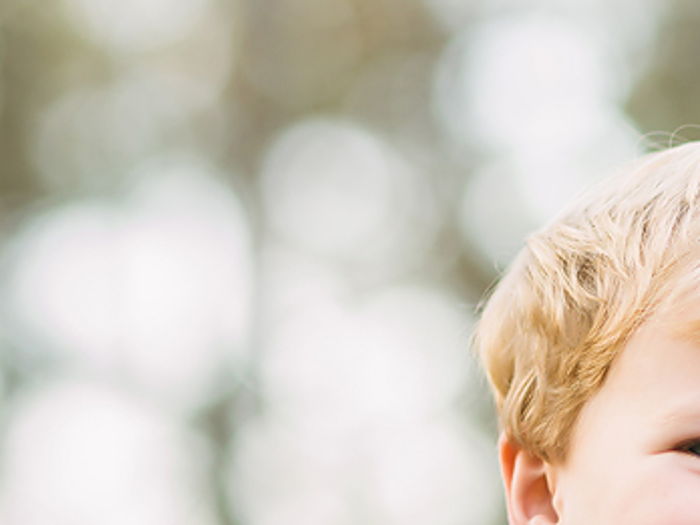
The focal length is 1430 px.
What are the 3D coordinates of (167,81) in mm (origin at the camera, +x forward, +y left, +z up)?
(12129, 1495, 1500)

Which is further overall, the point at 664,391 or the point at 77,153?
the point at 77,153

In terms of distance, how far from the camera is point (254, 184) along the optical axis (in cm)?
1165

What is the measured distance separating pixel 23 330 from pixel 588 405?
1049 centimetres

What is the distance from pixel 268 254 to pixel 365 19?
2.26 m

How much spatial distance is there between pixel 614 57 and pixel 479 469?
3.43 m

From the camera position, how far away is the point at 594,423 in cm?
192

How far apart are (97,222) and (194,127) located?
1.14 meters

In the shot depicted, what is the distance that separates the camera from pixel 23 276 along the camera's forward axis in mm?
12211

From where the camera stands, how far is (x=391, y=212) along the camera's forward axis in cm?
1184

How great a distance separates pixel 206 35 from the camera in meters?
12.1

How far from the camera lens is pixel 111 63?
40.2 feet

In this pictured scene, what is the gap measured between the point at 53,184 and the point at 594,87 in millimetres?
4625

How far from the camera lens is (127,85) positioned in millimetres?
12202

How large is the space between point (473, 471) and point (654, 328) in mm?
9508

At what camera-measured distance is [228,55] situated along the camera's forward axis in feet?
39.7

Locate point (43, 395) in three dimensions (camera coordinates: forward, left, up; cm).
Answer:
(1184, 246, -108)

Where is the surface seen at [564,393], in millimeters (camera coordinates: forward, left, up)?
(1983, -301, -184)

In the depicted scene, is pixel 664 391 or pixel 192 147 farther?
pixel 192 147

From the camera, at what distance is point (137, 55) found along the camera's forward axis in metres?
12.2
